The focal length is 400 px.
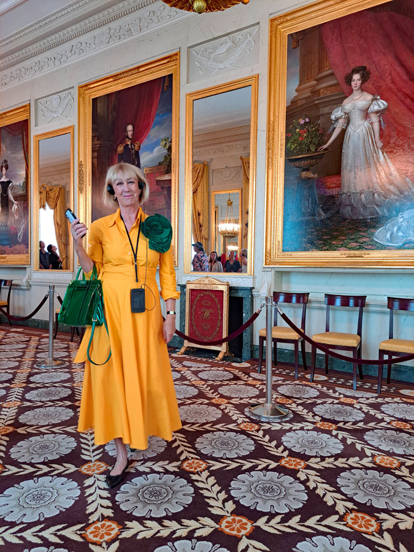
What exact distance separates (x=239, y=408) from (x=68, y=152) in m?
7.54

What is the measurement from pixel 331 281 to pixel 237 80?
3602mm

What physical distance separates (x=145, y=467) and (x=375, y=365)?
3.87 meters

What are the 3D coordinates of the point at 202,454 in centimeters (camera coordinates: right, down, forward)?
(-3, 129, 289)

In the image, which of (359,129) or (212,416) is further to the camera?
(359,129)

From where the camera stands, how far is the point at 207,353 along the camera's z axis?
6566 millimetres

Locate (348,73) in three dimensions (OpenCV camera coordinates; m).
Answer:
(1.98, -2.83, 5.57)

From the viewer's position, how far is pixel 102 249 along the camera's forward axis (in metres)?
2.57

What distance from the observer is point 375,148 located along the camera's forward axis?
5320 millimetres

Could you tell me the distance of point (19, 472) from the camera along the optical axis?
259cm

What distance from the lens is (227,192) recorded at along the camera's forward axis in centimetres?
664

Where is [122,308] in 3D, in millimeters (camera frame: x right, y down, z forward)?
(-513, 199, 2420)

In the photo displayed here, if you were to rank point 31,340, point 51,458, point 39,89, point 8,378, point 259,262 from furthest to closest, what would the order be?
point 39,89, point 31,340, point 259,262, point 8,378, point 51,458

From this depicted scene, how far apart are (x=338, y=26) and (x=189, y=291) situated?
449 cm

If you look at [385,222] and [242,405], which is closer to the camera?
[242,405]

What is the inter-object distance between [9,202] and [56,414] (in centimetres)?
847

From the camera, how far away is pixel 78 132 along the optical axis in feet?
29.1

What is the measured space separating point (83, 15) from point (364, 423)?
9234 millimetres

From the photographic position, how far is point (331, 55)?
5.72 metres

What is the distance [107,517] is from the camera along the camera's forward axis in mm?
2102

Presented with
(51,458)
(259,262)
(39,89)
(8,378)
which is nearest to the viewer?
(51,458)

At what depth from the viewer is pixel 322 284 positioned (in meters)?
6.01

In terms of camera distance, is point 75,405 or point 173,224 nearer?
point 75,405
